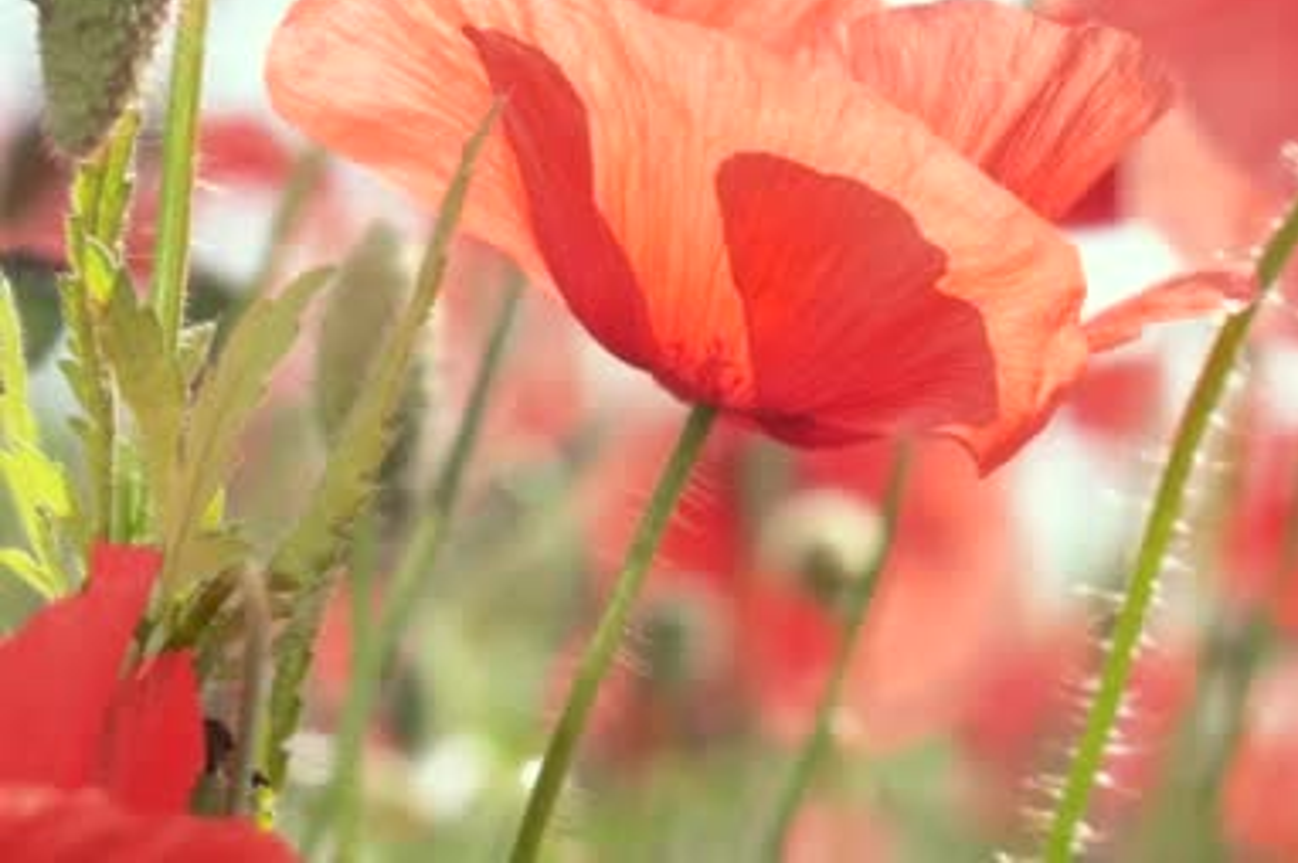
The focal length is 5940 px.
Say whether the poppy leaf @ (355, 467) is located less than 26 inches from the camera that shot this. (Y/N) Y
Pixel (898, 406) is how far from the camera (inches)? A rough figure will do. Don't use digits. fifteen inches
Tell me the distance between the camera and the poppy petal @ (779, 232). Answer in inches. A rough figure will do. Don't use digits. fifteen inches
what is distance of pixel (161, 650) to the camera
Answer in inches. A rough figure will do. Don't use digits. fourteen inches
